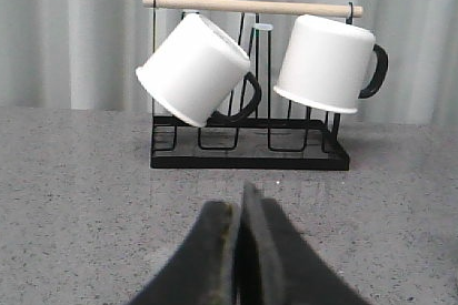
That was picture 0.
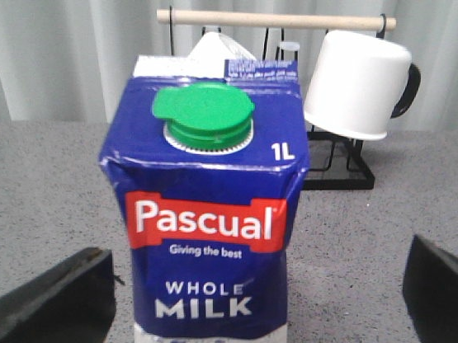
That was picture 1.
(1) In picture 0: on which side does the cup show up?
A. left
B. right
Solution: B
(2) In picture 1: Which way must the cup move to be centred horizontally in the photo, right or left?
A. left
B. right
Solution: A
